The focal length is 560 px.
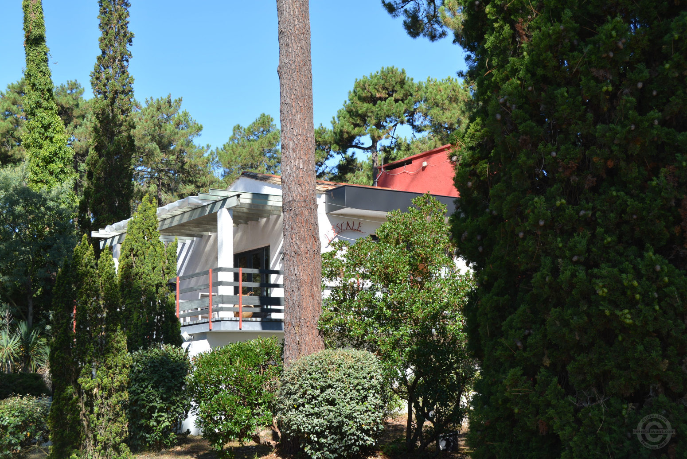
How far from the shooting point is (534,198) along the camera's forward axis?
4.56 metres

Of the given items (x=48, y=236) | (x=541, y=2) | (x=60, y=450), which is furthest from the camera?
(x=48, y=236)

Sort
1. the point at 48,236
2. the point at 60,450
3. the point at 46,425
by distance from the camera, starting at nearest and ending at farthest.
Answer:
the point at 60,450, the point at 46,425, the point at 48,236

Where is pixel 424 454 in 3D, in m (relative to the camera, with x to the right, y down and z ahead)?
(1.11, 3.09, 7.67)

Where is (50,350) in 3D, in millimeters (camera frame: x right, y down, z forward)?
(-3988, 1651, 7625)

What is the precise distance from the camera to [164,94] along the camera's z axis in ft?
112

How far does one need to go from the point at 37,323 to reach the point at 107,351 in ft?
39.7

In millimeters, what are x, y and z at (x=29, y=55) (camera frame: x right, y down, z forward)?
(-11270, -6251, 20062)

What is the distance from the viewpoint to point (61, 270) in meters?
7.89

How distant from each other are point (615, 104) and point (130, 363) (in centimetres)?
673

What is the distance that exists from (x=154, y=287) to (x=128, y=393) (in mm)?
2983

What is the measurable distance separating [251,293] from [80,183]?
18024 millimetres

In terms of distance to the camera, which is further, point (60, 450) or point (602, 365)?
point (60, 450)

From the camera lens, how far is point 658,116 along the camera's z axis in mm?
4102

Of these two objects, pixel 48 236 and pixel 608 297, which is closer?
pixel 608 297

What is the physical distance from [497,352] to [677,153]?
205 centimetres

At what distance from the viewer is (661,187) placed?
4.04m

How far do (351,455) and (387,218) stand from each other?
11.4ft

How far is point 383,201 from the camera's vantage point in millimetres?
12797

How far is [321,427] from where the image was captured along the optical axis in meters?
6.83

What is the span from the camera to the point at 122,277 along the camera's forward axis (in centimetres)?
1028

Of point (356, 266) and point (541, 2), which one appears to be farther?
point (356, 266)

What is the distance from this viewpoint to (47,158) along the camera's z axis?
19547mm
